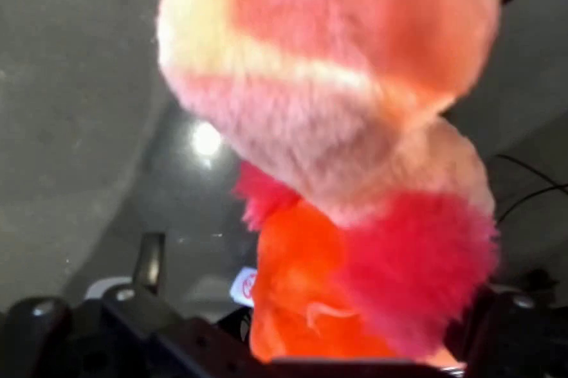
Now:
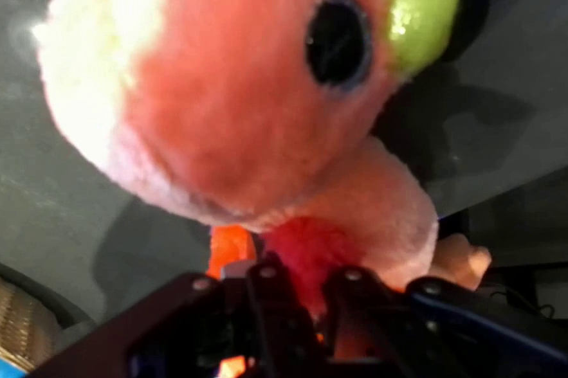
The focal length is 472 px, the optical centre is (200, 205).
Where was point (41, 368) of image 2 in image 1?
on the gripper
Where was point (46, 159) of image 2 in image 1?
[47, 153]
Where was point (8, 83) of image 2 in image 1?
[19, 63]
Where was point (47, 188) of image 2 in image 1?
[41, 188]
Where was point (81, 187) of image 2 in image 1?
[83, 183]
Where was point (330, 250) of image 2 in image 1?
moved
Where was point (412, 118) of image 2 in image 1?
hidden
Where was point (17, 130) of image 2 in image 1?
[18, 119]
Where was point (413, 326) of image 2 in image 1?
on the gripper
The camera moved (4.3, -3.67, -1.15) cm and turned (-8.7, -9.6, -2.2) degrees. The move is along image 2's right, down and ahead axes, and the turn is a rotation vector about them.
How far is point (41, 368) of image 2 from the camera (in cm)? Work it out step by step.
Match in image 1: it moves with the camera, so can't triangulate
Depth ≈ 9.0 cm
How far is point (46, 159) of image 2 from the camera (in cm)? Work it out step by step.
Match in image 1: (47, 153)
Lens distortion: small
Corrected for the turn = (47, 153) rotated by (8.7, 9.6, 2.2) degrees = (131, 78)
Parallax in x = 131 − 46 = 85 px
Pixels from centre = 131 − 200 = -69 px
Depth = (focal length × move right − pixels from centre × move ahead) ÷ parallax = (472 × 4.3 − (-69) × (-1.15)) ÷ 85 = (2029.6 − 79.35) ÷ 85 = 1950.25 ÷ 85 = 22.9 cm
